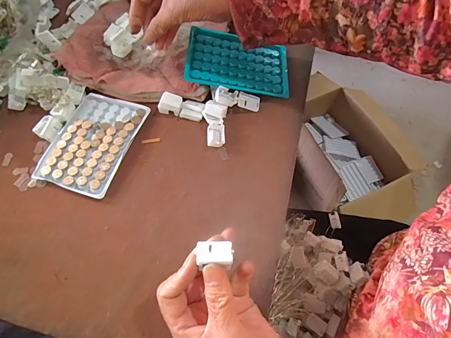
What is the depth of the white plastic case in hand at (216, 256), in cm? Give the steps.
Edges: (194, 250), (233, 250)
Real span ≈ 3.0 cm
Apparent span = 233 - 194 = 39 px
Focal length ≈ 310 px
Distance from the camera = focal length × real span / apparent span = 310 × 3.0 / 39 = 23.8 cm
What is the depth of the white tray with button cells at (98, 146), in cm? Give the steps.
Edges: (115, 98), (66, 189)
Real span ≈ 12.3 cm
Apparent span = √((115 - 66)² + (189 - 98)²) = 103 px
Distance from the camera = focal length × real span / apparent span = 310 × 12.3 / 103 = 37.0 cm
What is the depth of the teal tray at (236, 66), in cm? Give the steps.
Edges: (187, 52), (287, 72)
Real span ≈ 13.3 cm
Apparent span = √((287 - 187)² + (72 - 52)²) = 102 px
Distance from the camera = focal length × real span / apparent span = 310 × 13.3 / 102 = 40.4 cm
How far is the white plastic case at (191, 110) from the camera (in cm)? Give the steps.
Edges: (180, 110), (202, 115)
Real span ≈ 2.8 cm
Apparent span = √((202 - 180)² + (115 - 110)²) = 23 px
Distance from the camera = focal length × real span / apparent span = 310 × 2.8 / 23 = 37.7 cm
